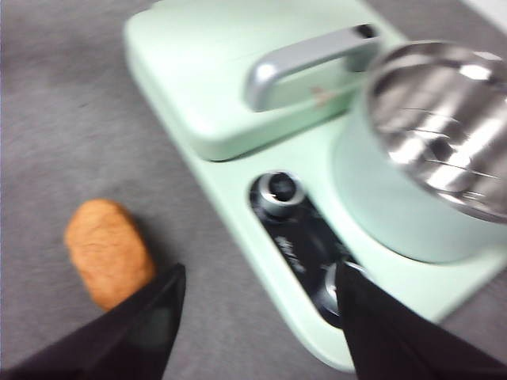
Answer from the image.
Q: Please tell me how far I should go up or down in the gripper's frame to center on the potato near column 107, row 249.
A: down by 6.5 centimetres
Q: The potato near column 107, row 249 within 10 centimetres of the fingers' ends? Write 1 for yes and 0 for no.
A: 0
